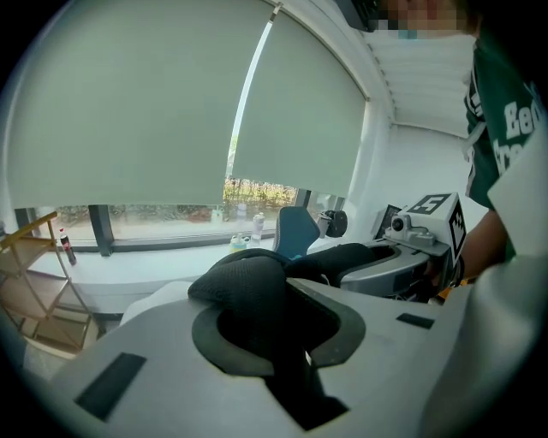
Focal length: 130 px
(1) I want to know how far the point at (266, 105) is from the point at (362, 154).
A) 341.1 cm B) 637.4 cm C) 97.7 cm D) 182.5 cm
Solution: D
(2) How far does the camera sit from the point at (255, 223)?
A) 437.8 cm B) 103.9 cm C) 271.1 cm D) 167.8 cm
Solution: B
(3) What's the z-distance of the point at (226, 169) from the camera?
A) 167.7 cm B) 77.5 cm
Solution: B
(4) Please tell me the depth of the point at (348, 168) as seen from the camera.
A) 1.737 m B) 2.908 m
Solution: A
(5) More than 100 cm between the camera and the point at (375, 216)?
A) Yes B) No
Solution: A
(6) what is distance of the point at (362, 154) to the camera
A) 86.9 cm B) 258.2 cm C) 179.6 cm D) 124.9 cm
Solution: C
